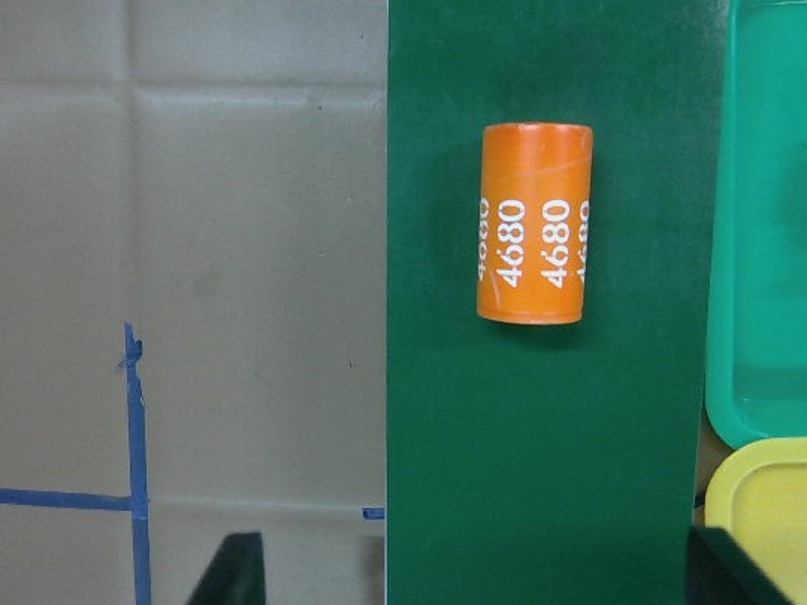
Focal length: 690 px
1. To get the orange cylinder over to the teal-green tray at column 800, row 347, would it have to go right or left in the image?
right
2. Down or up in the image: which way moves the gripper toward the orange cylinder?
up
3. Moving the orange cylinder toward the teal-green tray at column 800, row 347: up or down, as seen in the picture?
down
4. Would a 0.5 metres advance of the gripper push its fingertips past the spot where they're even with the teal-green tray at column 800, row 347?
yep
